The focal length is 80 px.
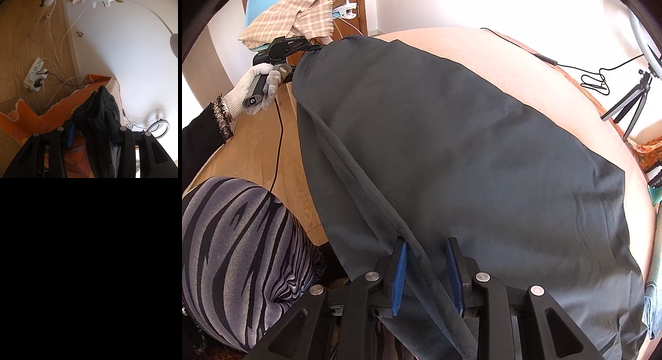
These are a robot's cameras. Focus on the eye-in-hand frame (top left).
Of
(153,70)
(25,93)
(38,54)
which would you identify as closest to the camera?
(25,93)

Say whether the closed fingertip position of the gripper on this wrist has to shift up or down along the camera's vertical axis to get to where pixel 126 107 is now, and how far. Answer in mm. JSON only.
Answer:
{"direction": "down", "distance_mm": 120}

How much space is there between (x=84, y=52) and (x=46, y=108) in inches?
20.69

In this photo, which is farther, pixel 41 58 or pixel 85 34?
pixel 85 34

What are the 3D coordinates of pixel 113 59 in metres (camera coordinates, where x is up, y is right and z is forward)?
(0.223, 0.182, 0.605)

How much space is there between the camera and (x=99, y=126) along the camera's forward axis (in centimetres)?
8.5

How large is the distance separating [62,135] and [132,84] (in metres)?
0.640

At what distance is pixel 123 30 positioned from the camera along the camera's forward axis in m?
0.496

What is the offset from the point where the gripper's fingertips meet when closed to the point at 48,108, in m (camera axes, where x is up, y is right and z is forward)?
(-0.062, -0.226, 0.288)

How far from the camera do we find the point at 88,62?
2.272ft

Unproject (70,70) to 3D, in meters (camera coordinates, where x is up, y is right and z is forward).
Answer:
(0.152, -0.148, 0.664)

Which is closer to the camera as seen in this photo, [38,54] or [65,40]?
[38,54]

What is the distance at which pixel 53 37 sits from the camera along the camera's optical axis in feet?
1.644

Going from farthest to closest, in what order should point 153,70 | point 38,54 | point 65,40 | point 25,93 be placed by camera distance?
1. point 65,40
2. point 153,70
3. point 38,54
4. point 25,93

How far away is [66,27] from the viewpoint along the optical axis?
639 millimetres

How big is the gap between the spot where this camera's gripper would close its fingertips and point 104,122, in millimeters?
39

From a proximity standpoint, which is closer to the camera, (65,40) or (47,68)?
(47,68)

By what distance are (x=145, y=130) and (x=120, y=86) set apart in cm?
46.9

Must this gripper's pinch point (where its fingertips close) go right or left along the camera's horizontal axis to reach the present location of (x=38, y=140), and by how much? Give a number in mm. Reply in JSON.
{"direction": "left", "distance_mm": 52}

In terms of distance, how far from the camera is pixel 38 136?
6.1 cm

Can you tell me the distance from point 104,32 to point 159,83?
0.589 meters

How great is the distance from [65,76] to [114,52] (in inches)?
15.96

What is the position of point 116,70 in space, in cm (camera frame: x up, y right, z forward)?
(14.2, 20.6, 61.9)

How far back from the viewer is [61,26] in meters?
0.573

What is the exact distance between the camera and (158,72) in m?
0.481

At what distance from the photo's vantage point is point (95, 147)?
0.079 metres

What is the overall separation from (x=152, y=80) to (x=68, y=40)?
77.6 centimetres
